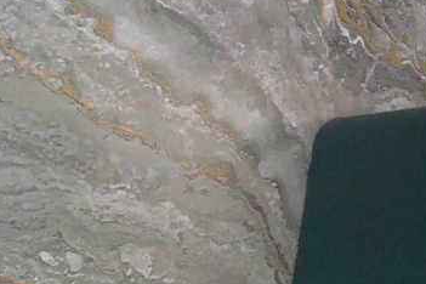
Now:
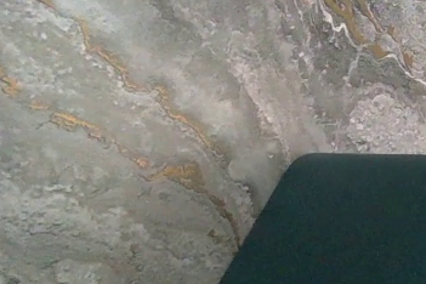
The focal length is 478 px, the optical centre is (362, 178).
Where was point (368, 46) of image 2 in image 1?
[383, 55]
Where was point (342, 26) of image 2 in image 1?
[359, 38]
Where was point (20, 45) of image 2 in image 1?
[90, 74]
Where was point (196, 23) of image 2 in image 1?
[227, 46]
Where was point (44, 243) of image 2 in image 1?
[110, 230]
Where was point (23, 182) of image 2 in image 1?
[94, 181]
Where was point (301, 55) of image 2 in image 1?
[321, 67]
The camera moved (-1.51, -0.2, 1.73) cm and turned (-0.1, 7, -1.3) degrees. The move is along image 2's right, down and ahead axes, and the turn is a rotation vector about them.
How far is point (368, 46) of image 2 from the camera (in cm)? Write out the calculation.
Same point in image 1: (383, 55)
Lens distortion: small
Without the rotation = (383, 55) rotated by (0.1, -7, 1.3) degrees = (327, 54)
Shift in x = 327 - 368 = -41 px
Pixels from centre = 327 - 362 = -35 px
Depth = (focal length * move right - pixels from centre * move ahead) / shift = (478 * (-1.51) - (-35) * 1.73) / (-41) = (-721.78 - (-60.55)) / (-41) = -661.23 / (-41) = 16.1 cm
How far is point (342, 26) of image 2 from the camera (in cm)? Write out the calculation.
Same point in image 1: (359, 38)
Lens distortion: small
Without the rotation = (359, 38) rotated by (0.1, -7, 1.3) degrees = (303, 35)
Shift in x = 303 - 342 = -39 px
Pixels from centre = 303 - 362 = -59 px
Depth = (focal length * move right - pixels from centre * move ahead) / shift = (478 * (-1.51) - (-59) * 1.73) / (-39) = (-721.78 - (-102.07)) / (-39) = -619.71 / (-39) = 15.9 cm
